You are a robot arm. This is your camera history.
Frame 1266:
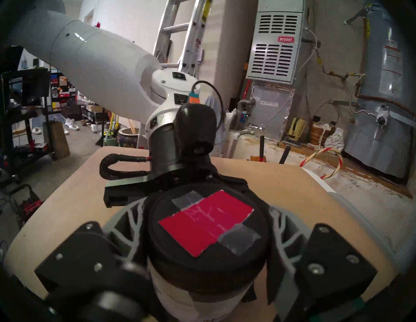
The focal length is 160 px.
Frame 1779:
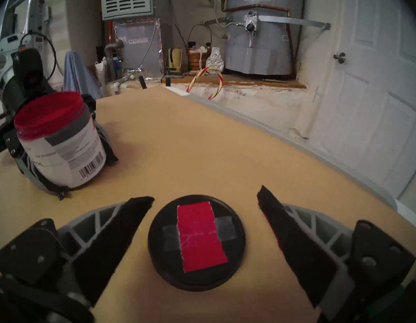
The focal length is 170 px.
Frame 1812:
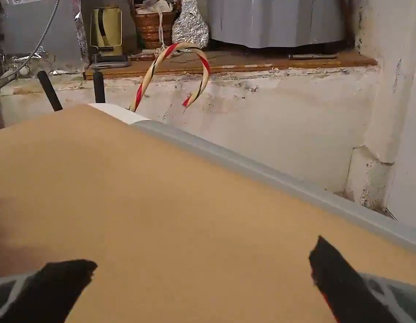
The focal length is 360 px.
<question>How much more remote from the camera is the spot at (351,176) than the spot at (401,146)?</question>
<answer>0.258 metres</answer>
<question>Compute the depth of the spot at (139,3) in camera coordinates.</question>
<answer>1.578 metres</answer>
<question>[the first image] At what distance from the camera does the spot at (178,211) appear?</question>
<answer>0.086 metres</answer>
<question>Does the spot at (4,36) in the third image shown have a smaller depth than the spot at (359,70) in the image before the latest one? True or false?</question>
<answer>False</answer>
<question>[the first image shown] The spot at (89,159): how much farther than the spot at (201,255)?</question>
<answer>0.203 metres</answer>
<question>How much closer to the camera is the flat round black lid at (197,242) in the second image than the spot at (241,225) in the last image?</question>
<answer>0.134 metres</answer>
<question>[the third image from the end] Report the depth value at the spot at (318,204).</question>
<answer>0.245 metres</answer>
